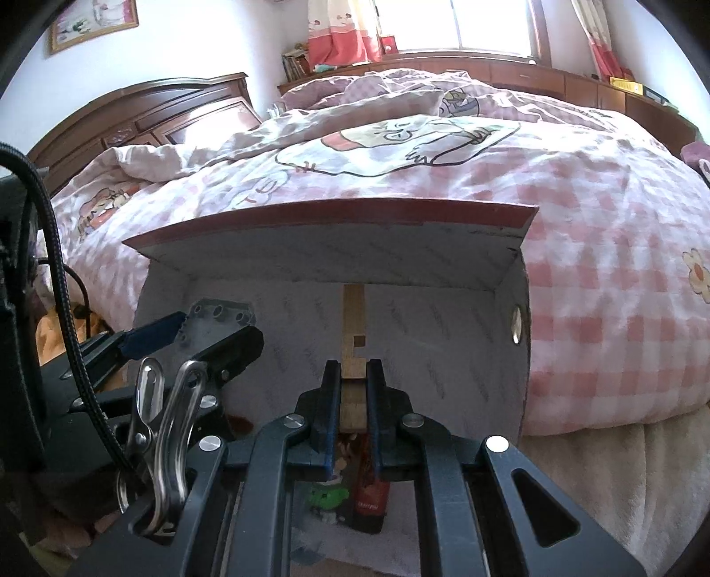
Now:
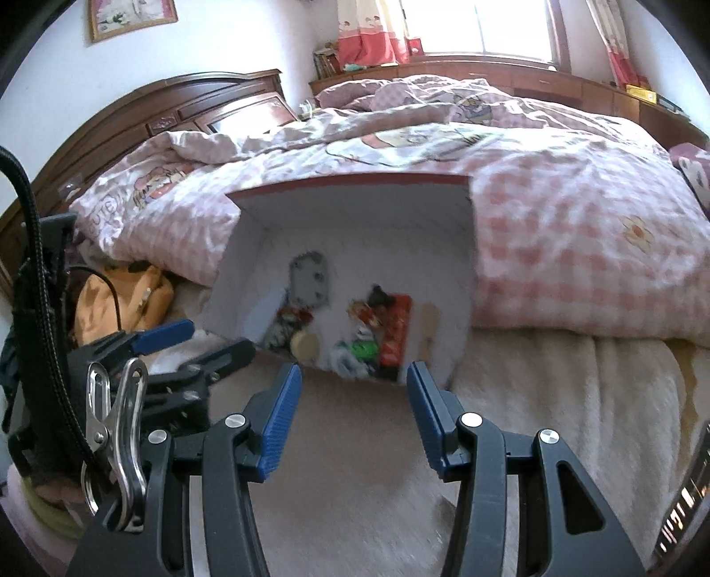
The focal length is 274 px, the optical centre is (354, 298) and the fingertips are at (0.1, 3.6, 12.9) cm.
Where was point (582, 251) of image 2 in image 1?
[652, 315]
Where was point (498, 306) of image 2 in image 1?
[535, 411]
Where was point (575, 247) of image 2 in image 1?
[644, 310]
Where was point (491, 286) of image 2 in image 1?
[531, 386]
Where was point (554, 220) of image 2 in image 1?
[615, 265]
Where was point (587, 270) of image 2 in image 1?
[656, 344]
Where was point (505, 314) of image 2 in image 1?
[545, 419]
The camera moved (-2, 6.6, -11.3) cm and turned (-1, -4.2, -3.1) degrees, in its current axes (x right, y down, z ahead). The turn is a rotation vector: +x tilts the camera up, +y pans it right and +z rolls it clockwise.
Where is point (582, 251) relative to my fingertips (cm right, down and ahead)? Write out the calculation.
Same point in image 1: (652, 315)
Lens distortion: too large to triangulate
Depth by eye ≈ 19.4 cm
Right of the camera ≈ 22.2 cm
Down from the camera ≈ -4.6 cm
From the fingertips = (right, down, depth) − fingertips = (22.2, -4.6, 19.4) − (0.1, 3.6, 12.9) = (22.1, -8.2, 6.5) cm
Between the fingers? no
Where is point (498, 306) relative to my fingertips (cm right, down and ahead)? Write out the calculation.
Same point in image 1: (535, 411)
Lens distortion: too large to triangulate
Depth by eye ≈ 23.5 cm
Right of the camera ≈ 13.6 cm
Down from the camera ≈ 0.8 cm
From the fingertips = (right, down, depth) − fingertips = (13.6, 0.8, 23.5) − (0.1, 3.6, 12.9) = (13.5, -2.8, 10.6) cm
Between the fingers? no
